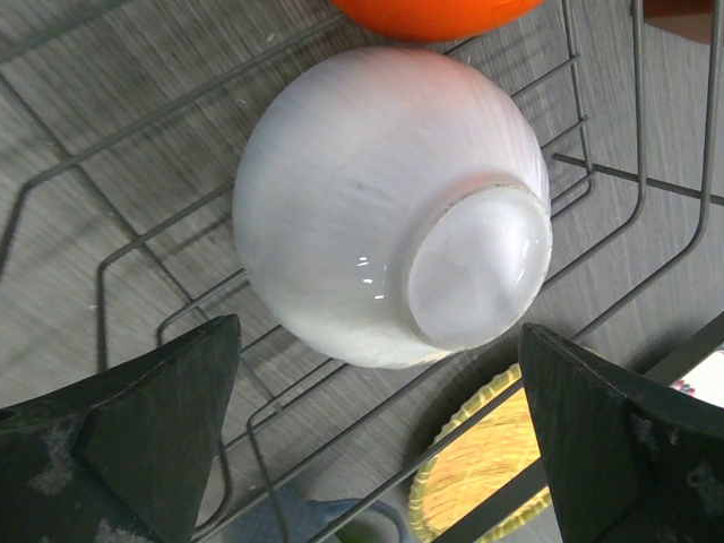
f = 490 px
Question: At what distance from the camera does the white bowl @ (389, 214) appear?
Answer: 132mm.

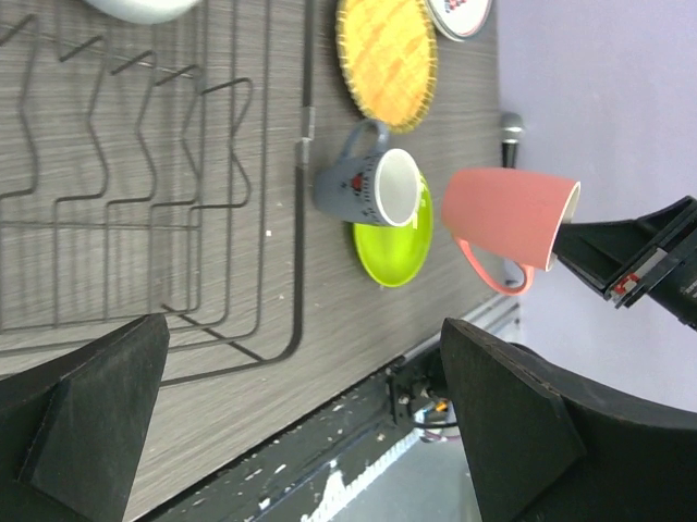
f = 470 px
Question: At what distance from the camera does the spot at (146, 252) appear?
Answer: 336mm.

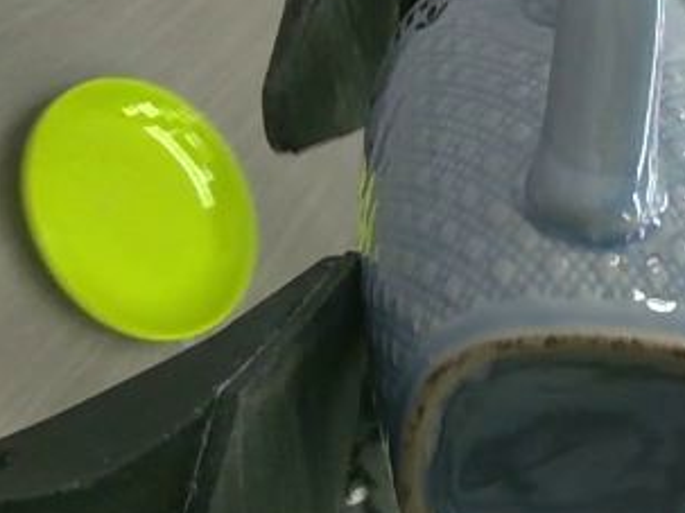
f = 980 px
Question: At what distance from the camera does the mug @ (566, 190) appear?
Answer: 115mm.

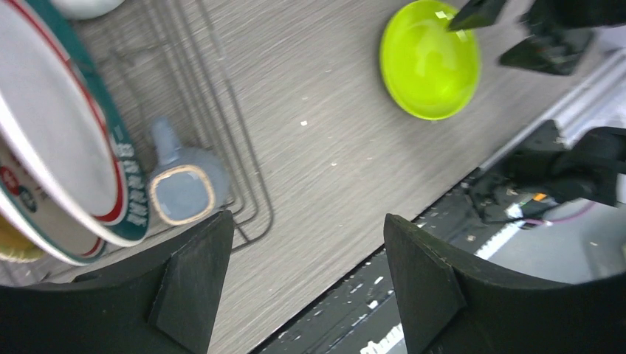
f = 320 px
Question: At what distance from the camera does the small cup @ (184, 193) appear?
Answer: 235mm.

